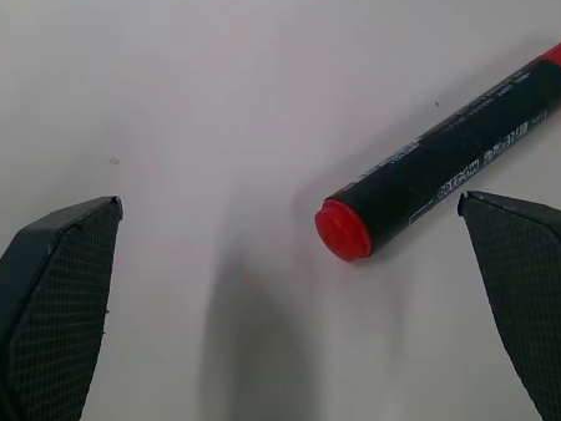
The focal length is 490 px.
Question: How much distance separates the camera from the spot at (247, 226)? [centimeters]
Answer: 14.1 centimeters

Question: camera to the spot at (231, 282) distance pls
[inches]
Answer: 5.2 inches

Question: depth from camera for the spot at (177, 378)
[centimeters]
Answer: 11.7 centimeters

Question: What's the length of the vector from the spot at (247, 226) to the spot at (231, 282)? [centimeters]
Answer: 1.8 centimeters

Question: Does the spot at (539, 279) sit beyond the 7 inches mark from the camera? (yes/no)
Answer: No

